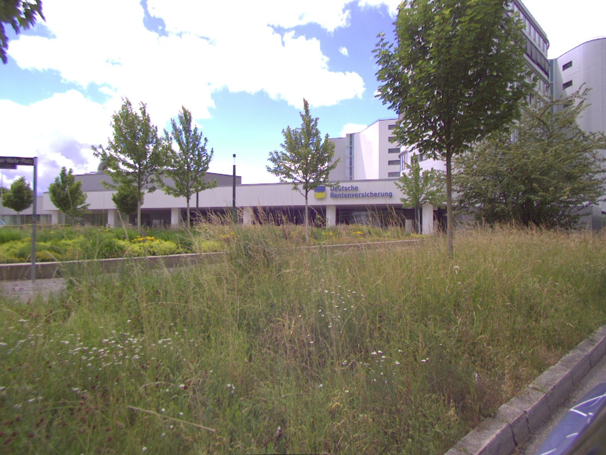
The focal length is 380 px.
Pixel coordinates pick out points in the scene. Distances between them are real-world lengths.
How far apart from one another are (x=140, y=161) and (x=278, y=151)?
6.43 metres

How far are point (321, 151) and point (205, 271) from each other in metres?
13.7

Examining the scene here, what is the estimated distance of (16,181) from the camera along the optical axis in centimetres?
3268

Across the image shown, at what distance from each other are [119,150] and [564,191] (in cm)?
1720

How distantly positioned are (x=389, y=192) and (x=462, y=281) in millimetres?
33656

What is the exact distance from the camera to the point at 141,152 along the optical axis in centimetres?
1580

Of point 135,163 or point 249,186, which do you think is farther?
point 249,186

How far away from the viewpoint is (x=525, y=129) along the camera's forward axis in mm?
15438

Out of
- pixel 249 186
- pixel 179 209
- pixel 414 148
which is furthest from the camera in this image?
pixel 179 209

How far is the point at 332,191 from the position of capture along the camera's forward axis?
39.8 m

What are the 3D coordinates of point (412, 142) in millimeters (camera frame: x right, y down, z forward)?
(2763, -2067, 9704)

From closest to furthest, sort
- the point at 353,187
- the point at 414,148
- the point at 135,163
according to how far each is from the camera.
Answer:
1. the point at 414,148
2. the point at 135,163
3. the point at 353,187

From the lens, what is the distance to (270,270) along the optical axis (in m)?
4.76

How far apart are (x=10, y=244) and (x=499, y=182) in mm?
16922

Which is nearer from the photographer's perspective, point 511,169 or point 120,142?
point 511,169

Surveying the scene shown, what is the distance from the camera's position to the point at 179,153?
61.3 feet

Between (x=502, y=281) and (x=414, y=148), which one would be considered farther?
(x=414, y=148)

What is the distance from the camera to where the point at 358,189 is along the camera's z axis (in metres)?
39.1

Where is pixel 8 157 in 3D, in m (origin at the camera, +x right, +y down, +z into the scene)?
(-7.26, -1.67, 8.81)

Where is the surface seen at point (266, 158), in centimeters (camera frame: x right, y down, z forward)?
(-177, -320, 1804)

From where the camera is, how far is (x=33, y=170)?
29.3ft

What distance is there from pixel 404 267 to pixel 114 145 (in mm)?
14924

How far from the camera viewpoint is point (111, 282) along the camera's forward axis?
15.8ft
